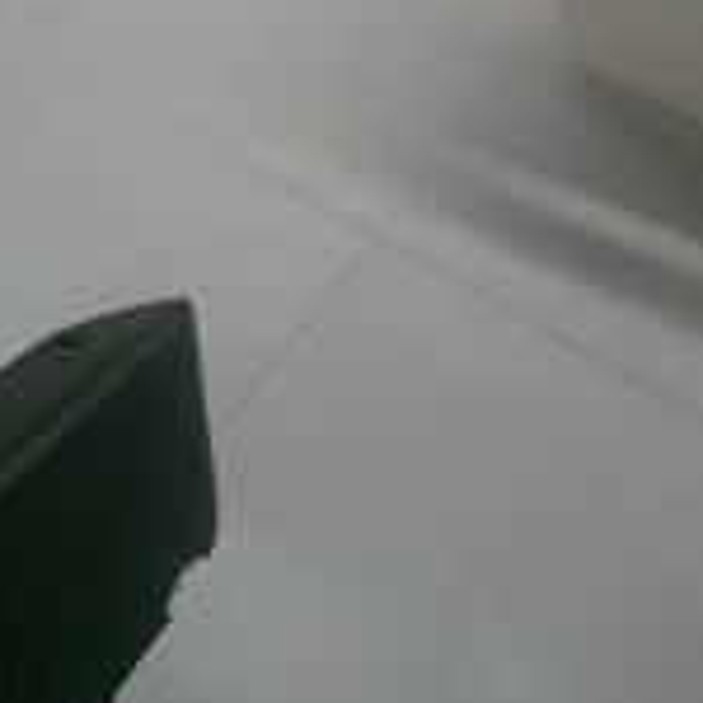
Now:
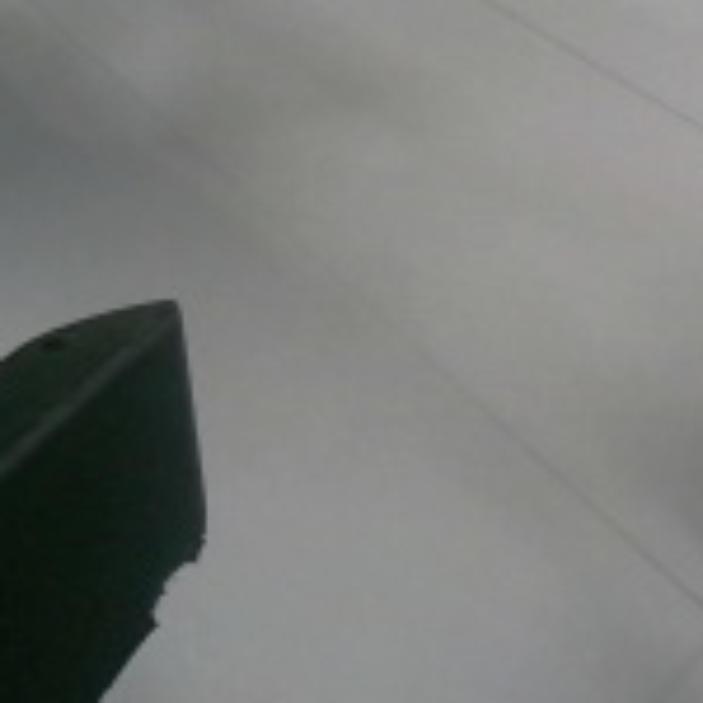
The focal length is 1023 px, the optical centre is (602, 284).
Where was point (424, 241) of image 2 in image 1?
out of view
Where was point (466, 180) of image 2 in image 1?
out of view
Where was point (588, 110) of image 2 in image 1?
out of view
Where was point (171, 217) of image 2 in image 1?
out of view
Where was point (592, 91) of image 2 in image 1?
out of view
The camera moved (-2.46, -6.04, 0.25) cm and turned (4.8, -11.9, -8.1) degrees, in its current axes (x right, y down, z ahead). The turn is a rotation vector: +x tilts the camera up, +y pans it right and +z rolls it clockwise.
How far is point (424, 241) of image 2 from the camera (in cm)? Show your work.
Same point in image 1: out of view, so can't triangulate
Depth by eye ~ 25.6 cm
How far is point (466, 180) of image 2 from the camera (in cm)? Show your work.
Same point in image 1: out of view, so can't triangulate
Depth by eye ~ 26.6 cm
